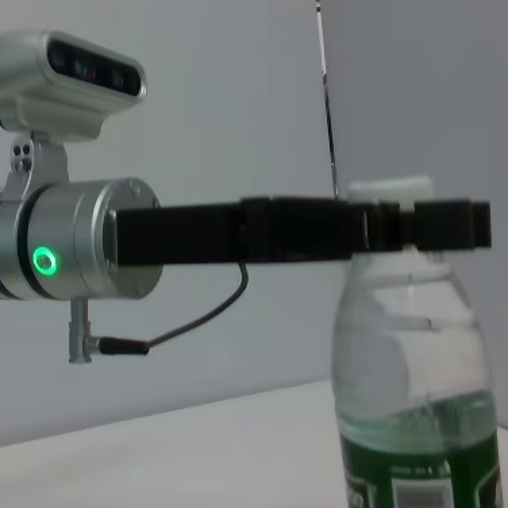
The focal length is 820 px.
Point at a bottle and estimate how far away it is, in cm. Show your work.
Location: (411, 378)
Edges: (335, 396), (490, 379)
Size in the image = √((490 - 335)² + (396 - 379)²) = 156 px
Physical size ≈ 6.1 cm
Depth = focal length · physical size / size in the image = 820 · 6.1 / 156 = 32.1 cm
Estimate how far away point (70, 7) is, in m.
0.79
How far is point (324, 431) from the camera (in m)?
0.71
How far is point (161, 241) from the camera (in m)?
0.33
